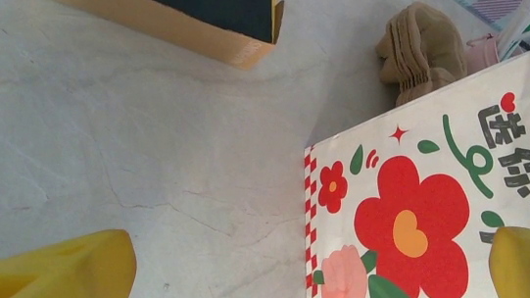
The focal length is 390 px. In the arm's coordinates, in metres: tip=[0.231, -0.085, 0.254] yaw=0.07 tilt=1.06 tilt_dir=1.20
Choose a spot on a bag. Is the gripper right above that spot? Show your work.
Bag: pixel (451, 201)
Going straight down, the gripper lands at: (100, 276)
Gap right in the image ≈ 0.169 m
Gap up in the image ≈ 0.044 m
Image right, in the arm's axes = (cos(yaw), sin(yaw)) = (cos(0.07), sin(0.07)) = (0.998, 0.070)
Image up, in the arm's axes = (-sin(yaw), cos(yaw)) = (-0.070, 0.998)
Move = gap right * image right + gap up * image up = 0.169 * (0.998, 0.070) + 0.044 * (-0.070, 0.998) = (0.166, 0.056) m
New position = tip + move = (0.231, -0.085) + (0.166, 0.056) = (0.397, -0.029) m
Length of the move = sqrt(0.166^2 + 0.056^2) = 0.175 m
Lined up (within 0.02 m)? 0.175 >= 0.02, so no
